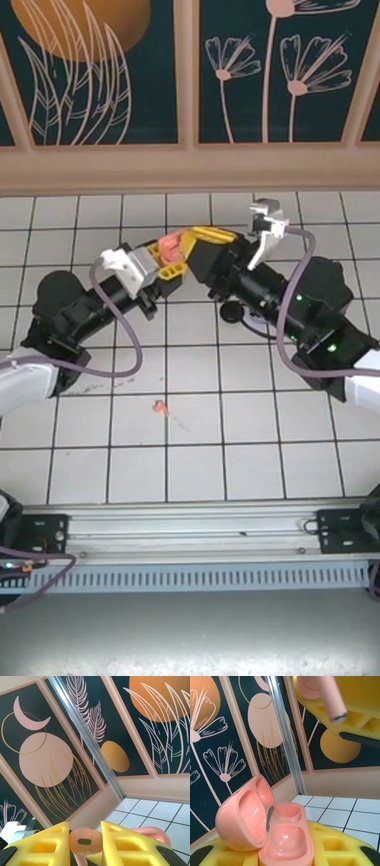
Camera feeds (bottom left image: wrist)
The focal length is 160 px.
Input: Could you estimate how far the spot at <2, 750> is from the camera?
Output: Looks like 60.8 centimeters.
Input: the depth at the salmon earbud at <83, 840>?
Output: Around 8.8 centimeters.
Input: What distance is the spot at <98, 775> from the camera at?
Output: 85.9 centimeters, roughly.
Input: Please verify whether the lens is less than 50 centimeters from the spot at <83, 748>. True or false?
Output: false
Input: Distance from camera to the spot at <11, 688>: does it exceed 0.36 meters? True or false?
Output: true
